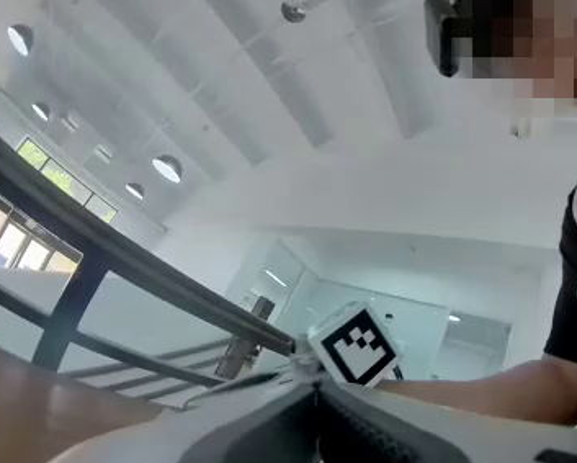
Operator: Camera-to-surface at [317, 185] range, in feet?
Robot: 10.5
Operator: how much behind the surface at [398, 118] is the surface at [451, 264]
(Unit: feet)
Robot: 2.5
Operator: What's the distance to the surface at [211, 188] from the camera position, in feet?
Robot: 18.6
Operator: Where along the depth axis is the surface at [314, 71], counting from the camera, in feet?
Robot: 9.3
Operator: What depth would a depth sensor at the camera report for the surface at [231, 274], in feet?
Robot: 11.8
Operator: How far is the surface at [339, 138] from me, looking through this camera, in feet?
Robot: 11.7
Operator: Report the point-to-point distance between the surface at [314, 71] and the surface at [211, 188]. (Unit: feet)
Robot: 12.0
